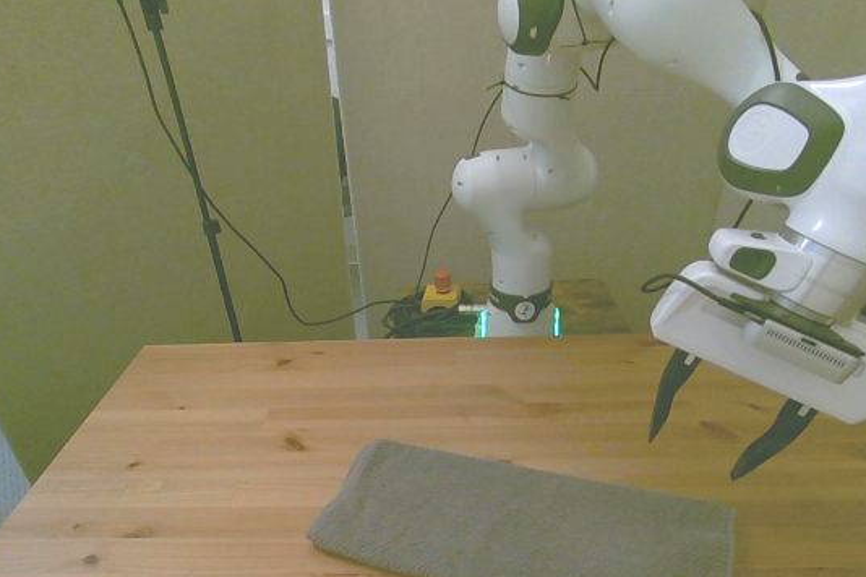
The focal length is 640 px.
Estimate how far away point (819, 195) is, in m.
0.487
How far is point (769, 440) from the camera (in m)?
0.576
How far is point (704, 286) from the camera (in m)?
0.533
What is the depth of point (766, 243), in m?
0.505
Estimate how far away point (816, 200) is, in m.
0.490
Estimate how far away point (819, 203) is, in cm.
48.7
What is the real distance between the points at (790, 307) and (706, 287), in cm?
6.5
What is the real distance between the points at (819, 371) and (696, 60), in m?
0.342
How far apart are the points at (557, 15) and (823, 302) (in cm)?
46.9
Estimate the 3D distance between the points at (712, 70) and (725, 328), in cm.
29.7
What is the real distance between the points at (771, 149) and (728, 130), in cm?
5.1
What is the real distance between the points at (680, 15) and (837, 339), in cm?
34.6
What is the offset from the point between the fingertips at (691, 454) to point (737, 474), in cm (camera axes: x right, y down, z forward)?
3.5, 1.6, -1.7
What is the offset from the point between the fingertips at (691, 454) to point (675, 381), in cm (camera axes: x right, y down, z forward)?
-2.9, -7.0, -3.4
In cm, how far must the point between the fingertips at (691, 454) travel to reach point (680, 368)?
9.4
